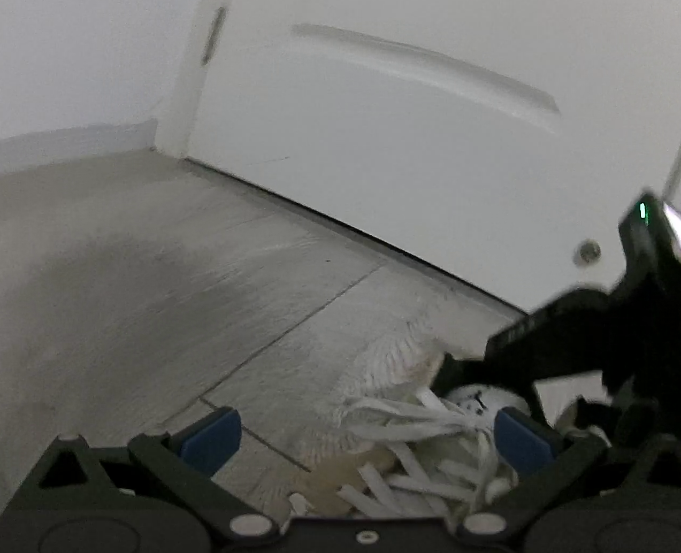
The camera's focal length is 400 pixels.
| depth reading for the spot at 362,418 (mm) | 199 |
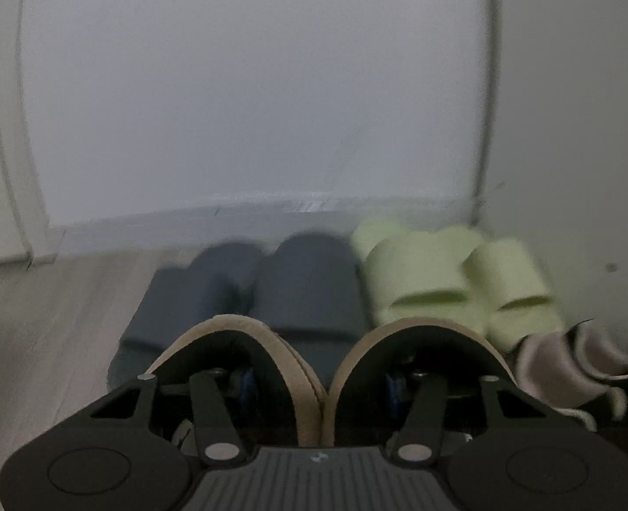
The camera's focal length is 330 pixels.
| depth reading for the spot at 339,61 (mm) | 410 |
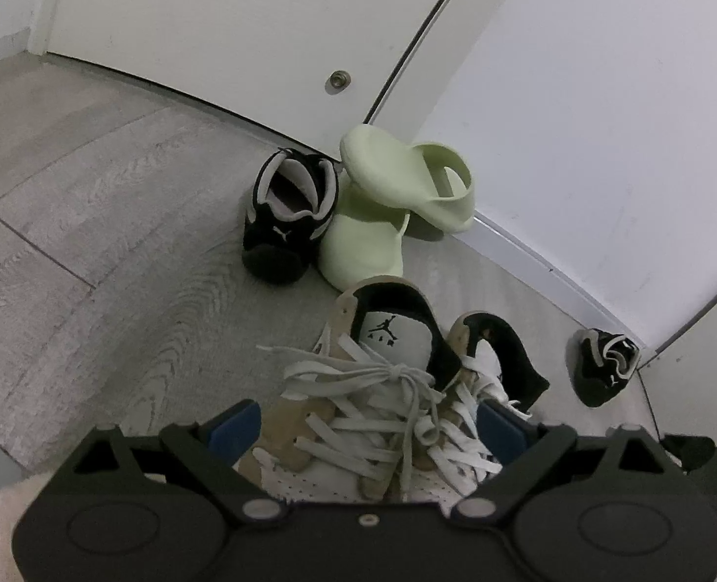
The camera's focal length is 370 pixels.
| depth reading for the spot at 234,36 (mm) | 454 |
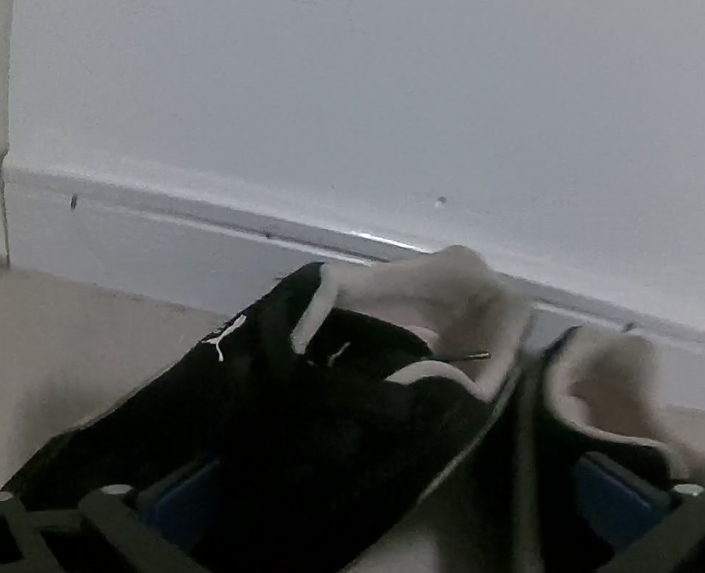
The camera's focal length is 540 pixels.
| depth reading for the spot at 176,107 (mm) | 241 |
